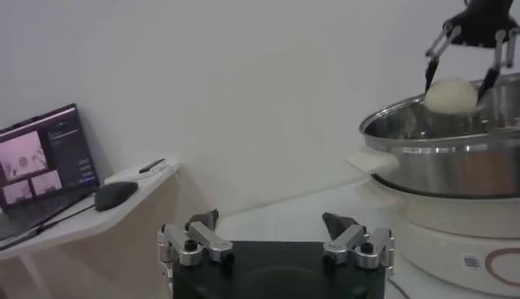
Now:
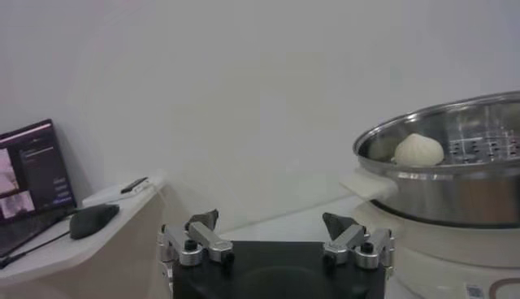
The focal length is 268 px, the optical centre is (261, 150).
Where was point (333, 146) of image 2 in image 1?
[343, 131]
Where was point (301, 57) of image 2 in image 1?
[313, 42]
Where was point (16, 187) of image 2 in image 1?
[46, 166]
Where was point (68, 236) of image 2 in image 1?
[93, 208]
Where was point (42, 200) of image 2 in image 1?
[69, 179]
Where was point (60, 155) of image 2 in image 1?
[84, 137]
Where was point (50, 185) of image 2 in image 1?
[76, 165]
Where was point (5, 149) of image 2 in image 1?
[35, 132]
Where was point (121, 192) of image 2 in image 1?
[139, 172]
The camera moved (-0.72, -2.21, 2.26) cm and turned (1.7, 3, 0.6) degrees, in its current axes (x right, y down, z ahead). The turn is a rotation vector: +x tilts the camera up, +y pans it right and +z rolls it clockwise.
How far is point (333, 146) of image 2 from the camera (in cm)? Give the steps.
Same point in image 1: (343, 131)
Lens distortion: small
Corrected for the turn = (343, 131) rotated by (-1.7, -3, -0.6) degrees = (328, 138)
Disparity in y = 138 - 146 = -8 px, too small to triangulate
Depth by eye: about 70.8 cm
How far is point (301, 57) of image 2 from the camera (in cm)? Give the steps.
Same point in image 1: (313, 42)
Lens distortion: small
Corrected for the turn = (313, 42) rotated by (-1.7, -3, -0.6) degrees = (297, 52)
Disparity in y = 52 - 57 = -5 px, too small to triangulate
Depth by eye: about 66.3 cm
